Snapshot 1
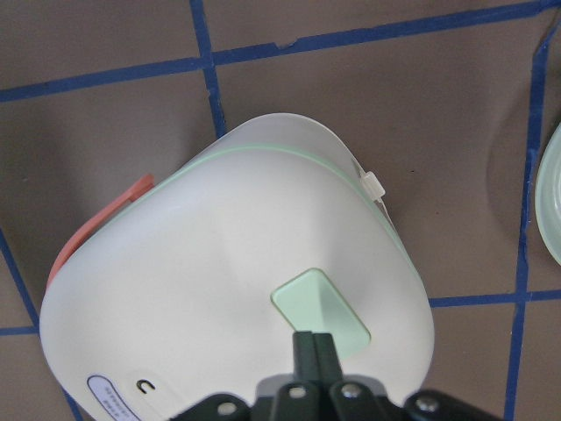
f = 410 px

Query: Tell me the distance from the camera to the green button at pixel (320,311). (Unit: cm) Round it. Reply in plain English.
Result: About 17 cm from the camera.
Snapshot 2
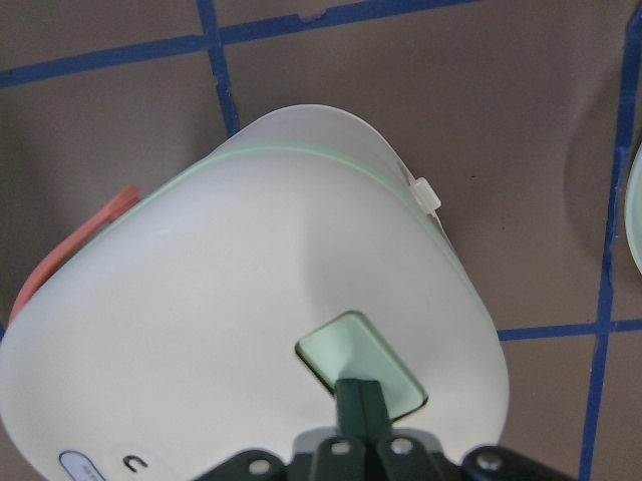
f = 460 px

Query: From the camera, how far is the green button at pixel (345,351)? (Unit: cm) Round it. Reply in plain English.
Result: Around 14 cm.
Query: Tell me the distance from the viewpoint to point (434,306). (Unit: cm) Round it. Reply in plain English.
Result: Depth: 15 cm.
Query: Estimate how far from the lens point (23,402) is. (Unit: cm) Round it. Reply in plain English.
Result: Point (23,402) sits about 16 cm away.
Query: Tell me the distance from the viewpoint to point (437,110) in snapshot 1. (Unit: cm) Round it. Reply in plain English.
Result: Somewhere near 31 cm.
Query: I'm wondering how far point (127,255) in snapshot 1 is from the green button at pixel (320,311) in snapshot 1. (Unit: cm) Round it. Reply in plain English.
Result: Around 9 cm.
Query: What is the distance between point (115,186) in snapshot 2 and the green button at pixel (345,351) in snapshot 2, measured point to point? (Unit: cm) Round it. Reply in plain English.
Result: The distance is about 25 cm.
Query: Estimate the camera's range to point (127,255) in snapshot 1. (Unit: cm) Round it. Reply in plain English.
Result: About 17 cm.
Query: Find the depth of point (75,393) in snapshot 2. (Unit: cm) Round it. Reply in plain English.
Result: Point (75,393) in snapshot 2 sits about 16 cm away.
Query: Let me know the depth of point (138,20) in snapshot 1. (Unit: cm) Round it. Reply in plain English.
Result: Approximately 31 cm.
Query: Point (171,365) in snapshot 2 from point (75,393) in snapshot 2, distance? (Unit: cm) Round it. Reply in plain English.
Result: The distance is about 4 cm.
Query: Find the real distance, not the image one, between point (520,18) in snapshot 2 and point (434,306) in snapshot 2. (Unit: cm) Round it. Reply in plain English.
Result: Close to 20 cm.
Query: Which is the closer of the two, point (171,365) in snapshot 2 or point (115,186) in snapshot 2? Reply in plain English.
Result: Point (171,365) in snapshot 2, by the look of it.
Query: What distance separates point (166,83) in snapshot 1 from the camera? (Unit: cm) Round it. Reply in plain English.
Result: Estimated at 32 cm.
